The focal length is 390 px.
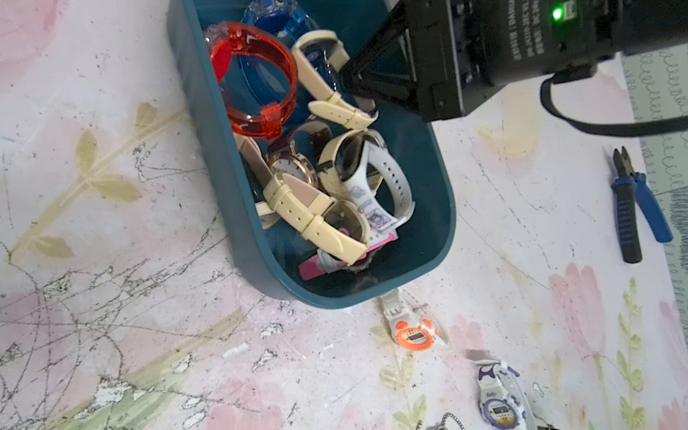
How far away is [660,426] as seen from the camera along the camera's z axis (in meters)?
0.544

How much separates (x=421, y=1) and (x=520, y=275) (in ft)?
1.032

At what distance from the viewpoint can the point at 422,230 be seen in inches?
12.24

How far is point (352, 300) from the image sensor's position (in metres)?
0.225

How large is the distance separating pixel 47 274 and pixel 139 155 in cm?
8.8

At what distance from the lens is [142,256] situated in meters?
0.219

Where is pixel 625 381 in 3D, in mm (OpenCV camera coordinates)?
(320, 186, 521)

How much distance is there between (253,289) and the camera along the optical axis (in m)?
0.258

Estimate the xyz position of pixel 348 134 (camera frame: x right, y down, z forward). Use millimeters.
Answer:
(0, -54, 297)

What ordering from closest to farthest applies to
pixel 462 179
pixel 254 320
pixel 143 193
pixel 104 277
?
pixel 104 277 → pixel 143 193 → pixel 254 320 → pixel 462 179

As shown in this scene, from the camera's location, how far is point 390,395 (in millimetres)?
307

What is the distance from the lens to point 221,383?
228 millimetres

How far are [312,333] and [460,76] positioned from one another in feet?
0.579

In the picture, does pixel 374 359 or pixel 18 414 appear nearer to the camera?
pixel 18 414

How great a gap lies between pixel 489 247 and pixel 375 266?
0.570 feet

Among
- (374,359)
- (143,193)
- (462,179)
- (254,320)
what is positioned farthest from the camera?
(462,179)

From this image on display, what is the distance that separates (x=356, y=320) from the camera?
0.306m

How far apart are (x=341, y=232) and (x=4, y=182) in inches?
7.98

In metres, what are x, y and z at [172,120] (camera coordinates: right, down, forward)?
(-0.118, -0.061, 0.255)

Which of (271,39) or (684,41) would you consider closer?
(684,41)

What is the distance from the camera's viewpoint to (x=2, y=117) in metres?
0.190

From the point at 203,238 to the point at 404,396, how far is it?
7.76 inches

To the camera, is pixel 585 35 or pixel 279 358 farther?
pixel 279 358
